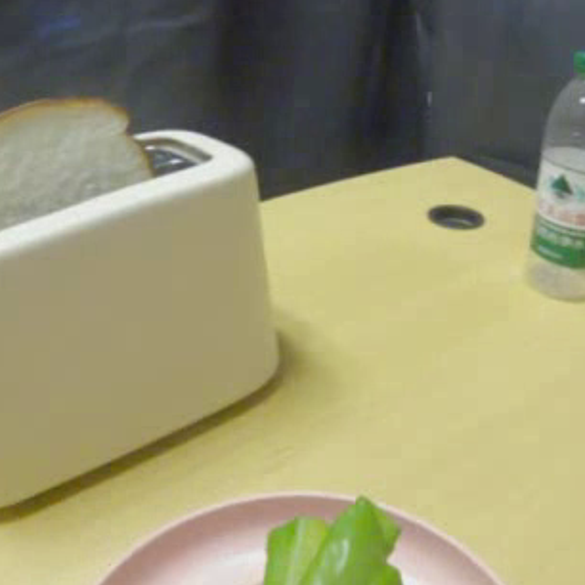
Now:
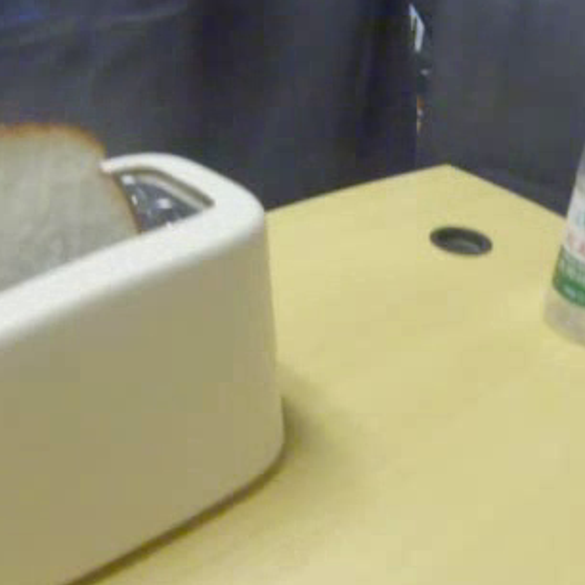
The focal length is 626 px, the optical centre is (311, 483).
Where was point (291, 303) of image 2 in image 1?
[295, 262]
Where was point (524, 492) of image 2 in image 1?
[496, 415]
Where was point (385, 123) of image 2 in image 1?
[396, 123]
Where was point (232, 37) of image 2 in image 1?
[251, 42]
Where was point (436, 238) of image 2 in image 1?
[433, 214]
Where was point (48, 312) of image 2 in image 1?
[81, 226]
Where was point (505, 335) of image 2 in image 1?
[489, 292]
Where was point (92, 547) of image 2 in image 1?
[107, 444]
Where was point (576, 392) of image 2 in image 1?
[551, 339]
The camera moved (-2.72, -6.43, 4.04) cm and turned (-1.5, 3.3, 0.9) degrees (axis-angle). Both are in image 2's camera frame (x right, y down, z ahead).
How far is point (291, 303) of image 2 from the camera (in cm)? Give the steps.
Same point in image 1: (295, 262)
Lens distortion: too large to triangulate
Depth ~ 43.6 cm
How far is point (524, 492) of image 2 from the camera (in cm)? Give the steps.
Same point in image 1: (496, 415)
Lens distortion: too large to triangulate
Depth ~ 33.5 cm
